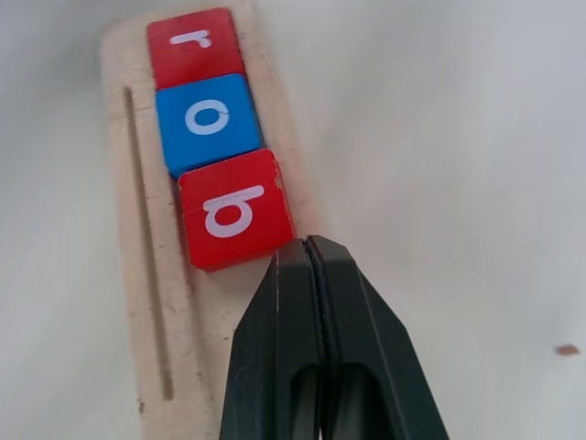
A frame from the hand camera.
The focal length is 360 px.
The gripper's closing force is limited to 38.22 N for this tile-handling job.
Estimate how far from the lens the surface at (263, 159) is.

0.111 m

Is the surface at (157, 324) located more distant from the camera compared to the surface at (123, 60)?

no

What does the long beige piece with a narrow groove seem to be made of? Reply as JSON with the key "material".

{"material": "wood"}

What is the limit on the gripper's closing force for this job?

The closing force is limited to 38.22 N.

From the camera's point of view, is the tray at (138, 303) more than 0.05 m away?

yes

Does the surface at (118, 60) sit beyond the 0.2 m mark from the camera?

no

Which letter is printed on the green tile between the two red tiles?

That tile is blue, with an "o".

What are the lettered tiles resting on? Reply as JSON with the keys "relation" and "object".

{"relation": "on", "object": "long beige grooved rack"}

